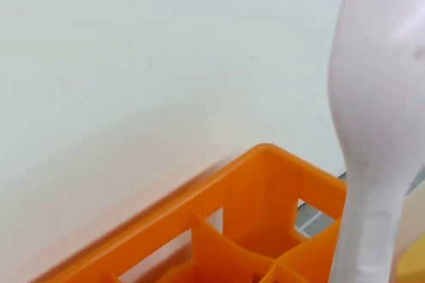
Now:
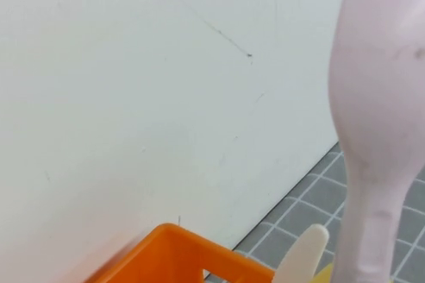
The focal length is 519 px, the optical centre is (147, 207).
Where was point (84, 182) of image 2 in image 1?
[185, 80]
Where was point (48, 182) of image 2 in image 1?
[149, 72]
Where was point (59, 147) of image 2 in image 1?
[167, 33]
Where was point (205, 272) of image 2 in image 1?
[300, 201]
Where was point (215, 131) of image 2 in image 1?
[329, 49]
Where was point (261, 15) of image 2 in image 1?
out of view
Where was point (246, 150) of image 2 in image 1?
hidden
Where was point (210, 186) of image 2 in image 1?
[310, 114]
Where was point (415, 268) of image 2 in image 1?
out of view
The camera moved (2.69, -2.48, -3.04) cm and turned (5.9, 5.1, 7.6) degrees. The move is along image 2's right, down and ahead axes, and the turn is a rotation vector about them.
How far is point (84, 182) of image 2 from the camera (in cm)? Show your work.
Match in image 1: (185, 80)
Lens distortion: small
Without the rotation = (185, 80) rotated by (-5.9, -5.1, -7.6) degrees = (125, 135)
Parallax in y = 135 - 182 = -47 px
Pixels from centre = 135 - 207 = -72 px
Depth = (focal length * move down - pixels from centre * move ahead) / parallax = (519 * (-2.48) - (-72) * (-3.04)) / (-47) = (-1287.12 - 218.88) / (-47) = -1506 / (-47) = 32.0 cm
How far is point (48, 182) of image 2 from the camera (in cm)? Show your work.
Match in image 1: (149, 72)
Lens distortion: small
Without the rotation = (149, 72) rotated by (-5.9, -5.1, -7.6) degrees = (89, 131)
Parallax in y = 131 - 182 = -51 px
Pixels from centre = 131 - 207 = -76 px
Depth = (focal length * move down - pixels from centre * move ahead) / parallax = (519 * (-2.48) - (-76) * (-3.04)) / (-51) = (-1287.12 - 231.04) / (-51) = -1518.16 / (-51) = 29.8 cm
